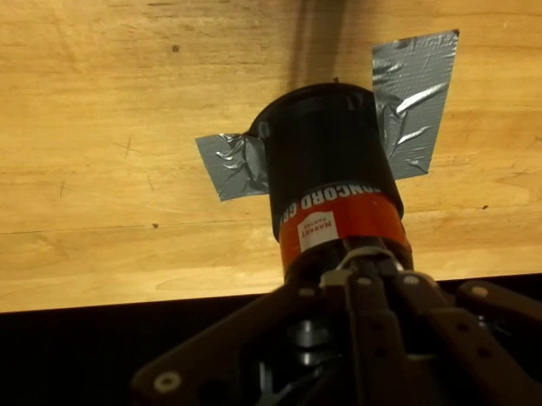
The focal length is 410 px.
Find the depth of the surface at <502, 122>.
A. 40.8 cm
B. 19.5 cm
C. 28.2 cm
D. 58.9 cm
C. 28.2 cm
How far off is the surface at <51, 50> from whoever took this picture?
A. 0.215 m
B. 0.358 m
A. 0.215 m
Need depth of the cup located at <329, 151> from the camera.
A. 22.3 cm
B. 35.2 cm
A. 22.3 cm
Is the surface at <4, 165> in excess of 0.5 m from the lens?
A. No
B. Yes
A. No
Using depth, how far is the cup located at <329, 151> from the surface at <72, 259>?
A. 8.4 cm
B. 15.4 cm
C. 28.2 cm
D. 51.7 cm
C. 28.2 cm
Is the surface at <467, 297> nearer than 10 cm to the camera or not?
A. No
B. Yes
A. No
